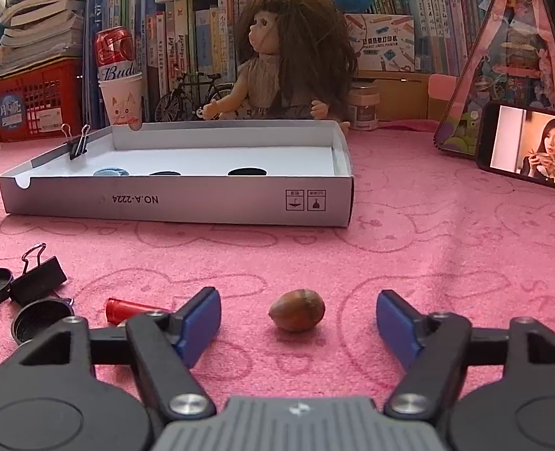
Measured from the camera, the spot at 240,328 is 0.167m away.
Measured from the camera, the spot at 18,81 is 0.601m away.
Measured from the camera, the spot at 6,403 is 0.049m away.
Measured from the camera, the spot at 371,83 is 0.552m away.
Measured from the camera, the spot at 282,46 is 0.481m away.
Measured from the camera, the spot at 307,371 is 0.142m away.
